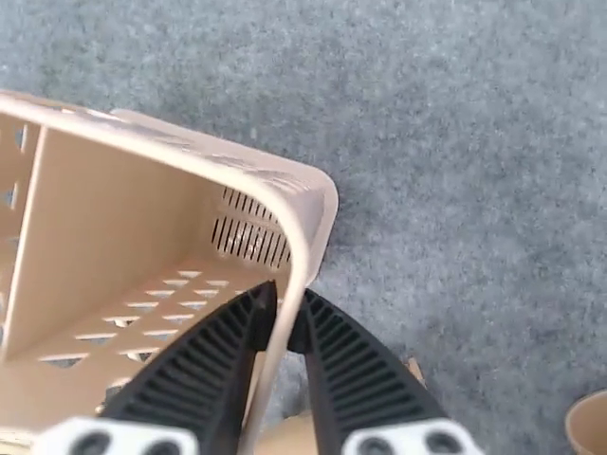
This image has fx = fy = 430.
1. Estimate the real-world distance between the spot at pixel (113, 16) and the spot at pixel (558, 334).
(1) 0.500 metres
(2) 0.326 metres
(2)
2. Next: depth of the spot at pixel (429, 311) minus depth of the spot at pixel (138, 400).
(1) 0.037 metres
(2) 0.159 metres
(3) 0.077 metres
(2)
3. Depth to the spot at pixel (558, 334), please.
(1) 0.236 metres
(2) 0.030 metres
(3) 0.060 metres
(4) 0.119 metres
(1)
